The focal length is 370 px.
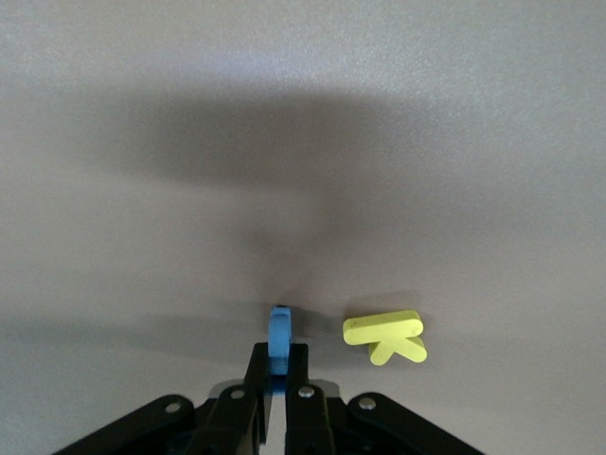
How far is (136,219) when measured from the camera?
0.492ft

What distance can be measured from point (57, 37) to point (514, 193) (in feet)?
0.584

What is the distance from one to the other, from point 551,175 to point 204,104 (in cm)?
13.2

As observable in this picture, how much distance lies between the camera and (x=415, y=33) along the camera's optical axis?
124mm

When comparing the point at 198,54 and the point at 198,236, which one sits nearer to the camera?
the point at 198,54

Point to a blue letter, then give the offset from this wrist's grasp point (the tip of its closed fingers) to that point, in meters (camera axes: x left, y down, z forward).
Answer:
(280, 332), offset (-0.001, -0.019, -0.020)

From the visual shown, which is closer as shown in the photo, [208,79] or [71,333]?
[208,79]

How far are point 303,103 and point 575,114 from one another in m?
0.097

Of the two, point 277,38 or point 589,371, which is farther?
point 589,371

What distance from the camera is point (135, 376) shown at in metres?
0.175

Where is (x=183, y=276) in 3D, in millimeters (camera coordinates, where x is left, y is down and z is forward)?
(52, 20, 157)

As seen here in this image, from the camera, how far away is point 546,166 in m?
0.135

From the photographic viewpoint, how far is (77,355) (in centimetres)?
17.3

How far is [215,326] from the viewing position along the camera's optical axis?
0.537 ft

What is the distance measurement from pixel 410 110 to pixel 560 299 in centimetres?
10.1

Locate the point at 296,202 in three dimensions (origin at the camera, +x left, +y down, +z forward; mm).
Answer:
(3, -10, 144)

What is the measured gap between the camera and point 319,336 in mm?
163

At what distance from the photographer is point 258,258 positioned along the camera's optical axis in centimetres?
15.3

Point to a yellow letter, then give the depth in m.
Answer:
[383,337], 0.150 m
